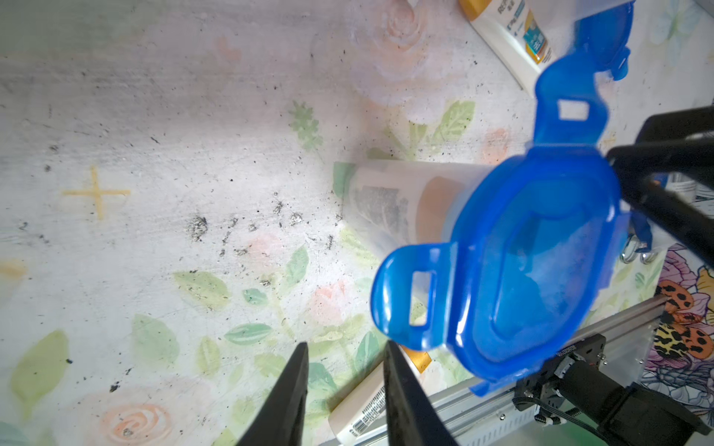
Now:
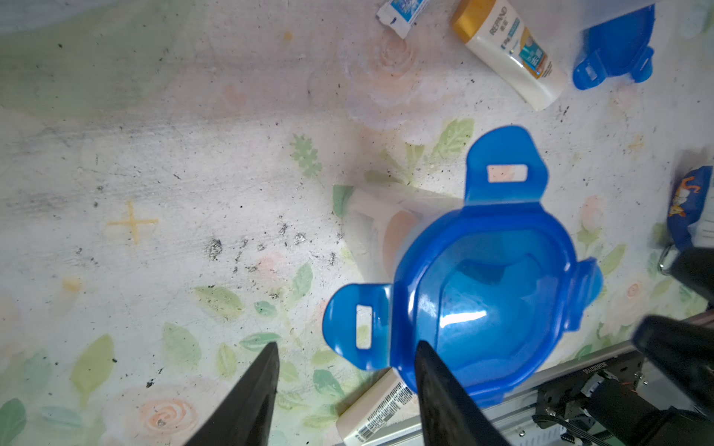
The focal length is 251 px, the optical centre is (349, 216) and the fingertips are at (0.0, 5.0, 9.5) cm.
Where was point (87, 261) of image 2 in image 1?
[35, 239]
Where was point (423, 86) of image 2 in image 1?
[429, 63]
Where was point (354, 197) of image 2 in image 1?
[358, 174]
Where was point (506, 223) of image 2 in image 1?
[567, 168]
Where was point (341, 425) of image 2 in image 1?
[334, 421]
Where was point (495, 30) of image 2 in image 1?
[502, 9]
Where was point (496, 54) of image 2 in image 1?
[501, 35]
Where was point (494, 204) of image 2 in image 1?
[558, 147]
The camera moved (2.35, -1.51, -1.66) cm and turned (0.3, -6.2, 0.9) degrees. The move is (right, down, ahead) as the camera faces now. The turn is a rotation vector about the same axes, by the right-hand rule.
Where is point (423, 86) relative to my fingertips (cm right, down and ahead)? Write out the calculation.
Same point in image 1: (429, 63)
Lens distortion: small
Corrected for the turn = (429, 63) rotated by (-0.3, 6.2, -0.9) degrees = (457, 57)
Shift in x = 457 − 423 = 34 px
Pixels from centre = 457 − 349 = 108 px
Depth = (focal length × move right − pixels from centre × move ahead) ÷ shift = (251 × 2.35 − 108 × (-1.66)) ÷ 34 = (589.85 − (-179.28)) ÷ 34 = 769.13 ÷ 34 = 22.6 cm
Right of the camera ≈ 6.7 cm
Down from the camera ≈ -10.9 cm
Offset = (right, down, depth) − fingertips = (6.7, -10.9, 22.6) − (0.0, 5.0, 9.5) = (6.7, -15.9, 13.1) cm
If I closed now, would that point be between the fingertips? no
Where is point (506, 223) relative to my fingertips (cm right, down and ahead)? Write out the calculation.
Same point in image 1: (567, 168)
Lens distortion: small
Corrected for the turn = (567, 168) rotated by (-0.3, 6.2, -0.9) degrees = (619, 160)
Shift in x = 619 − 506 = 113 px
Pixels from centre = 619 − 349 = 270 px
Depth = (focal length × move right − pixels from centre × move ahead) ÷ shift = (251 × 2.35 − 270 × (-1.66)) ÷ 113 = (589.85 − (-448.2)) ÷ 113 = 1038.05 ÷ 113 = 9.2 cm
Right of the camera = (x − centre x) × depth ÷ focal length = (506 − 349) × 9.2 ÷ 251 = 5.8 cm
Down from the camera = (y − centre y) × depth ÷ focal length = (223 − 216) × 9.2 ÷ 251 = 0.3 cm
Offset = (right, down, depth) − fingertips = (5.8, 0.3, 9.2) − (0.0, 5.0, 9.5) = (5.8, -4.7, -0.3) cm
If I closed now, would that point be between the fingertips? no
